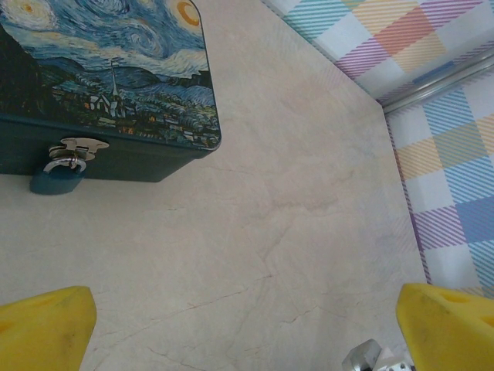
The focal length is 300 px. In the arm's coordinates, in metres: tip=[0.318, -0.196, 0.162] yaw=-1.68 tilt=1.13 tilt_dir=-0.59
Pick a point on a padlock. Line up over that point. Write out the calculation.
Padlock: at (59, 178)
Going straight down, the gripper lands at: (80, 321)
Offset right in the image ≈ -0.038 m
Offset up in the image ≈ 0.075 m
Image right, in the arm's axes = (cos(yaw), sin(yaw)) = (cos(-1.68), sin(-1.68)) = (-0.109, -0.994)
Image up, in the arm's axes = (-sin(yaw), cos(yaw)) = (0.994, -0.109)
Move = offset right × image right + offset up × image up = -0.038 × (-0.109, -0.994) + 0.075 × (0.994, -0.109) = (0.079, 0.030) m
Target = tip + move = (0.318, -0.196) + (0.079, 0.030) = (0.397, -0.166) m
Distance to move = √(0.079² + 0.030²) = 0.085 m
Already lined up (within 0.02 m)? 0.085 ≥ 0.02, so no
